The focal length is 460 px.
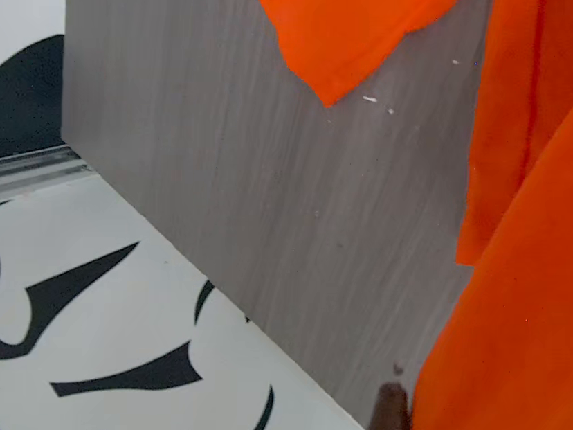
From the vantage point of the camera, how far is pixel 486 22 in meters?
0.229

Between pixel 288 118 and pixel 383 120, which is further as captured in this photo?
pixel 288 118

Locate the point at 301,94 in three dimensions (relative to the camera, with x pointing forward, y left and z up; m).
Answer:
(0.340, -0.012, 0.083)

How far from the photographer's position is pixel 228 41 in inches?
14.87

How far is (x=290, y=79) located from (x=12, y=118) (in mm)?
404

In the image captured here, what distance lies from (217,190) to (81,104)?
222 millimetres

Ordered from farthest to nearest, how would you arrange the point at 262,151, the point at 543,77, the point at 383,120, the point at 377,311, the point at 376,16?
the point at 262,151 → the point at 377,311 → the point at 383,120 → the point at 376,16 → the point at 543,77

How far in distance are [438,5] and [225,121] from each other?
0.218m

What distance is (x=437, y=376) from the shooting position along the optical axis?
0.293ft

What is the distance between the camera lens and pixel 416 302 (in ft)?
1.068

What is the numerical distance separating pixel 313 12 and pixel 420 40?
7.4cm

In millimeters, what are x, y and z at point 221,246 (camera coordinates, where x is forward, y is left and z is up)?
(468, 54, -24)

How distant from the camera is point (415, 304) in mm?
327

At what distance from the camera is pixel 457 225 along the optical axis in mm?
283

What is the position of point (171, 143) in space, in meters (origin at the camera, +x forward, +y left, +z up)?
(0.474, 0.102, 0.066)

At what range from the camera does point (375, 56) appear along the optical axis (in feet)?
0.897

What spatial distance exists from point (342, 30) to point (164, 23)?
20.9cm

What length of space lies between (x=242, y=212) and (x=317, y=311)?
10.4 centimetres

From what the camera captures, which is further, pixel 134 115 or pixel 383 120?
pixel 134 115

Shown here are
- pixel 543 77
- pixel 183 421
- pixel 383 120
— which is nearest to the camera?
pixel 543 77

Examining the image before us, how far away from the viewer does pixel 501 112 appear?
0.231 meters

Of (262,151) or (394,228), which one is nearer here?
(394,228)

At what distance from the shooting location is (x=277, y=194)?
0.392 m
